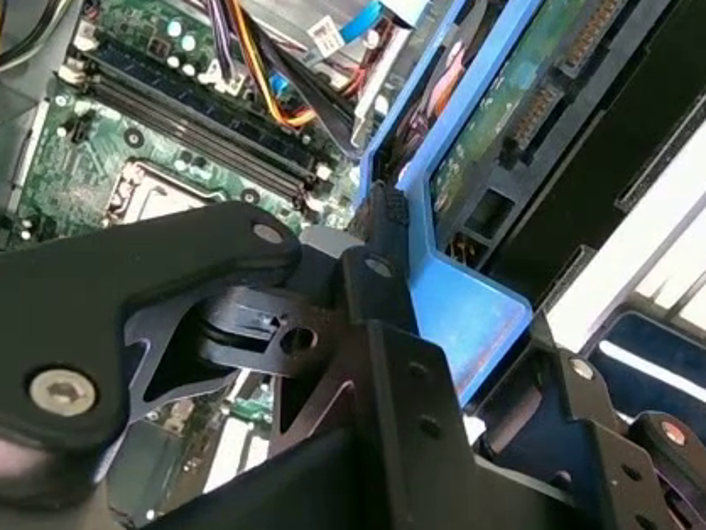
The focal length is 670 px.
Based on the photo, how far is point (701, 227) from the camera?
0.426 metres

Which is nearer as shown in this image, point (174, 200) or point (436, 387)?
point (436, 387)

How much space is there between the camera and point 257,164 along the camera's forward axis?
40.3 cm

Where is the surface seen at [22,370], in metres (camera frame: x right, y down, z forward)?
(-0.033, 0.011, 0.067)

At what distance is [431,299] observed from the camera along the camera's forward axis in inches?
5.06

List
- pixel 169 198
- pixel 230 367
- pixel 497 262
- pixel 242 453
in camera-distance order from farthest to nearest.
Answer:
pixel 242 453 → pixel 169 198 → pixel 497 262 → pixel 230 367

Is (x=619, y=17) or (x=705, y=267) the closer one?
(x=619, y=17)

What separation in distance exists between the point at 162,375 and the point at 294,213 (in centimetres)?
32.5

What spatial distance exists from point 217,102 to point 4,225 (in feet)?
0.583

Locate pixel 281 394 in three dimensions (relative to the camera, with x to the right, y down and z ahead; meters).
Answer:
(-0.012, 0.022, 0.111)

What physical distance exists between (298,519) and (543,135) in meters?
0.084

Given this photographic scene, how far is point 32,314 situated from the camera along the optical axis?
75 mm

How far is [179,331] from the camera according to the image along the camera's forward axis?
105 mm

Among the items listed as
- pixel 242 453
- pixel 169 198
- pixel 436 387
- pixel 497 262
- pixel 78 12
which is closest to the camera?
pixel 436 387

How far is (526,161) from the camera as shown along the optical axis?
0.409 feet

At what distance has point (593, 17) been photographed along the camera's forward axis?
4.46 inches

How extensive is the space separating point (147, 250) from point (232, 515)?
42mm

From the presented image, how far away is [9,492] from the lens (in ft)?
0.211

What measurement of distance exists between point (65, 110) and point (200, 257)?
349mm

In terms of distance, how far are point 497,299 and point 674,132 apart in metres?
0.044

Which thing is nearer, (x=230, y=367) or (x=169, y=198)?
(x=230, y=367)

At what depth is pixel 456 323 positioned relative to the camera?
130 millimetres

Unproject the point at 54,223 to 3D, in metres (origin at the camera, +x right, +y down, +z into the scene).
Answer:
(-0.188, -0.026, 0.436)
